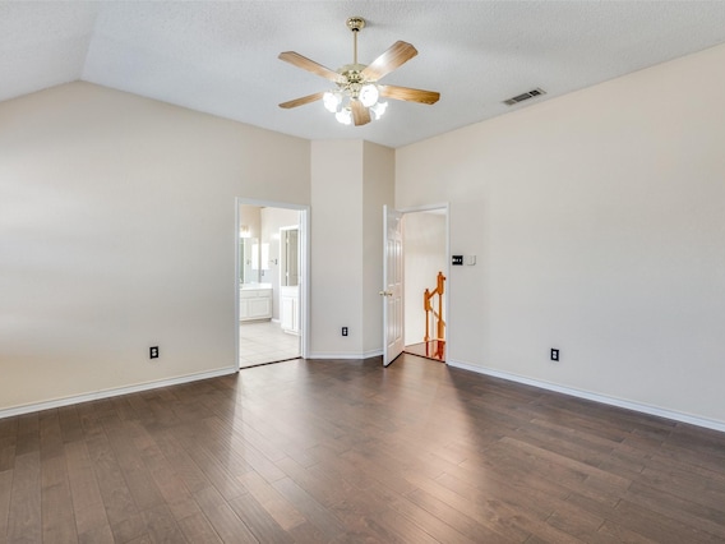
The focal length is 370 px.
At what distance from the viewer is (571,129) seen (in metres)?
3.80

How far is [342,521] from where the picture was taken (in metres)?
1.93

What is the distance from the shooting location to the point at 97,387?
140 inches

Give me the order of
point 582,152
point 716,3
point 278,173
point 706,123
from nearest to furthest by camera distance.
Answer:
point 716,3
point 706,123
point 582,152
point 278,173

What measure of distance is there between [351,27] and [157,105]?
246cm

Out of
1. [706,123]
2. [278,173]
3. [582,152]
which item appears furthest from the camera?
[278,173]

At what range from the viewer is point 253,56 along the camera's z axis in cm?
305

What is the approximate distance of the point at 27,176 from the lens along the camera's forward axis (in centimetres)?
320

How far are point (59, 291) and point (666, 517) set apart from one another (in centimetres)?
475

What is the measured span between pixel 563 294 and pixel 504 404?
1290 millimetres

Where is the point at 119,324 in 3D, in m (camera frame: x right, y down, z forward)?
(-2.45, 0.53, 3.67)

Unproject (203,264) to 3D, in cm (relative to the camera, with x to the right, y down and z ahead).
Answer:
(-184, -8, 424)

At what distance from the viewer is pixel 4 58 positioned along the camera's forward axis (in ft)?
8.50

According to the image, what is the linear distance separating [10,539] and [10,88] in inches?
129

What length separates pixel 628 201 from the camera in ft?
11.3

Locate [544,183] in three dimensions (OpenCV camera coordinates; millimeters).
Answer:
(1945, -952, 4007)

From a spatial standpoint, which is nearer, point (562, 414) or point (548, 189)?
point (562, 414)

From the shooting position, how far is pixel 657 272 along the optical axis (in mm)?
3291

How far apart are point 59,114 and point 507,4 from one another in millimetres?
3858

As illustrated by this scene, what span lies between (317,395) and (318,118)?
10.3ft

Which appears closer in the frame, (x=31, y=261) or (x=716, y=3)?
(x=716, y=3)

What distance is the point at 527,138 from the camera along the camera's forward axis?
163 inches

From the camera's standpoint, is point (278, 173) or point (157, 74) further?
point (278, 173)
